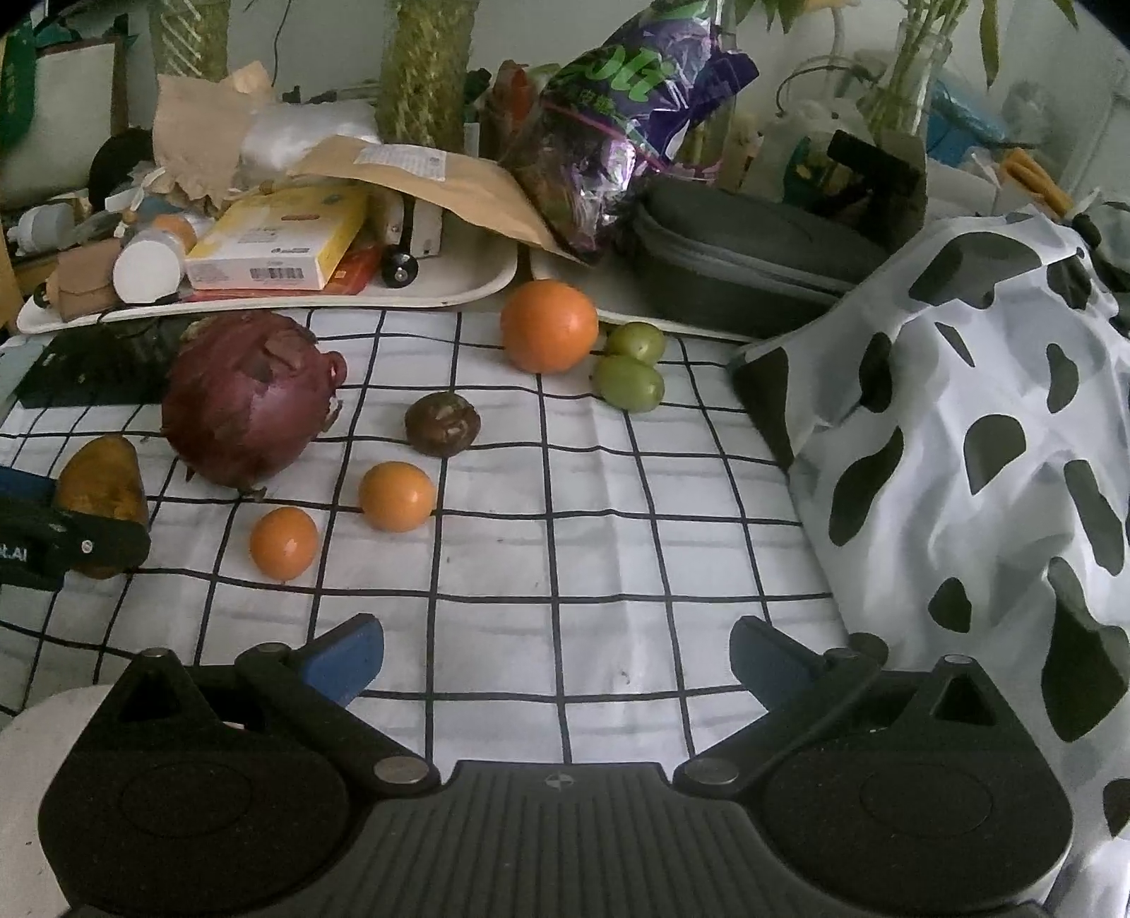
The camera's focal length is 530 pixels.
| the dark wrinkled fruit located at 443,422 real width | 0.035m |
| distance between the dark case located at 742,255 and the dark wrinkled fruit located at 443,422 | 0.192m |
| point-to-point distance the cow-print bag located at 975,460–the small oranges located at 284,542 | 0.311m |
